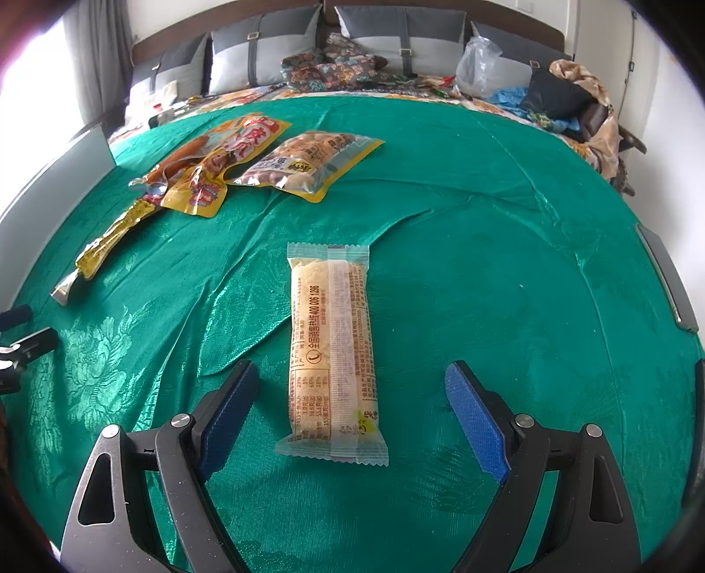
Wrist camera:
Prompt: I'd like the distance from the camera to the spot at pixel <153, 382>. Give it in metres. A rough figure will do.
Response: It's about 0.11 m away.

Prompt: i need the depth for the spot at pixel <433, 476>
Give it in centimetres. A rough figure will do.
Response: It's roughly 9 cm from the lens.

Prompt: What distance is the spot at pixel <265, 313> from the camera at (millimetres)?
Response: 137 mm.

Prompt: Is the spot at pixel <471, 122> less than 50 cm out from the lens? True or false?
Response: true

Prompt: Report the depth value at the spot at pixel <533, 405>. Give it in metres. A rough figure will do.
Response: Its depth is about 0.10 m.

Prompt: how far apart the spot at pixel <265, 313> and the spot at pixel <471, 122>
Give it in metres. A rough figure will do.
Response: 0.43 m

